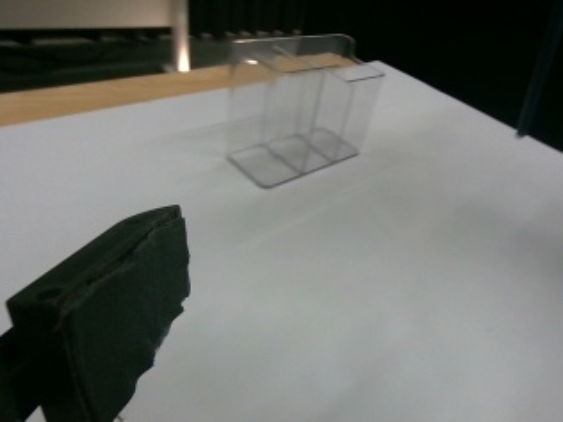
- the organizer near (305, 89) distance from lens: 28.7 centimeters
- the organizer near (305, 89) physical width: 13.1 centimeters
